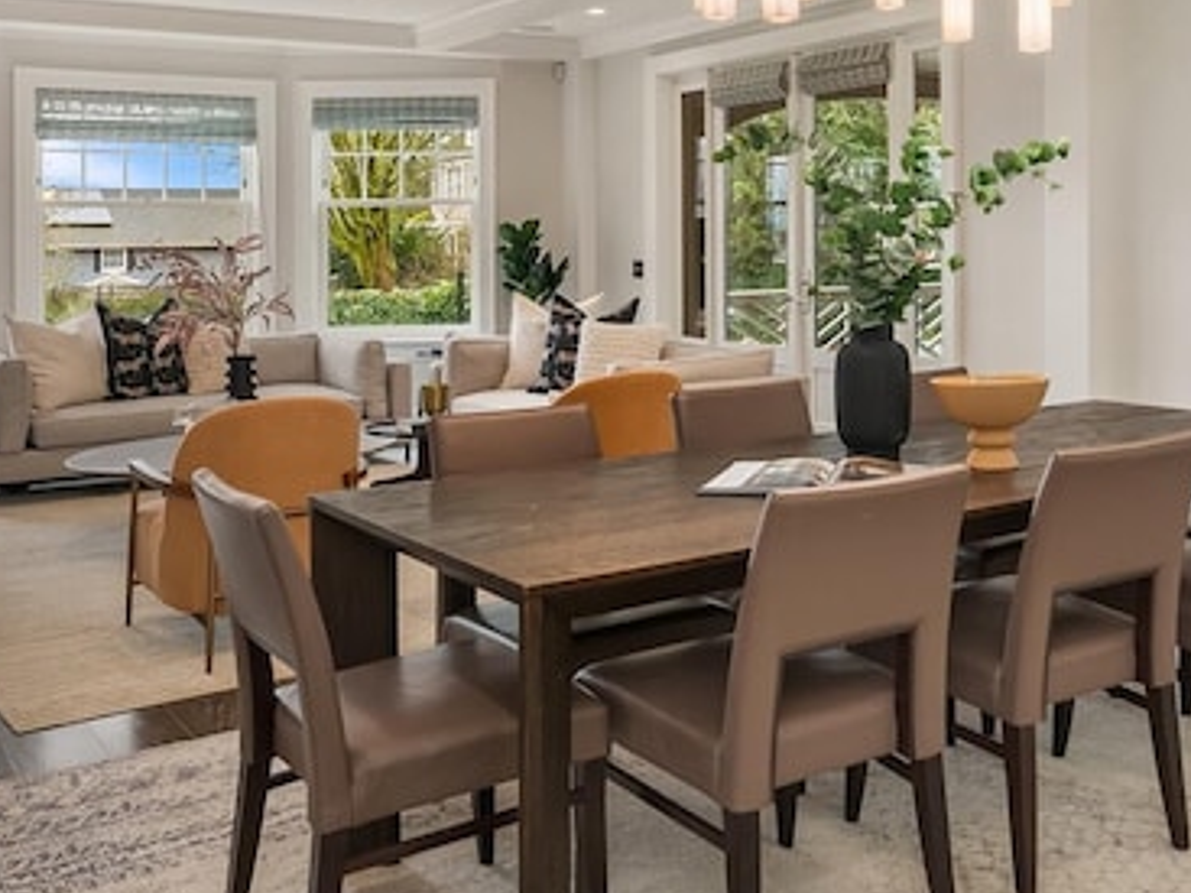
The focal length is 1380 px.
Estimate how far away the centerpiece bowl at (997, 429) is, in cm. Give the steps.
Endpoints: (931, 383), (1049, 383)
Real size ~ 25.6 cm
Size in the image = 1049 - 931 = 118 px
Depth = focal length * real size / size in the image = 1380 * 25.6 / 118 = 299.4 cm
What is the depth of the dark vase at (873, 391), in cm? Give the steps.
Endpoints: (875, 322), (875, 459)
Real size ~ 30.7 cm
Size in the image = 459 - 322 = 137 px
Depth = focal length * real size / size in the image = 1380 * 30.7 / 137 = 309.2 cm
